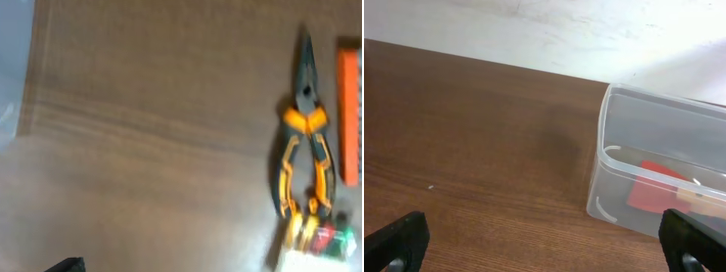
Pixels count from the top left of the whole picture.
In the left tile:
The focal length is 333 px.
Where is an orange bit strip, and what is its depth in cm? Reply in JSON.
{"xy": [352, 114], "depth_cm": 28.3}
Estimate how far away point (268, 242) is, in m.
0.347
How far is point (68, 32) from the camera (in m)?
0.283
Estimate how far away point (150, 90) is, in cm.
29.8
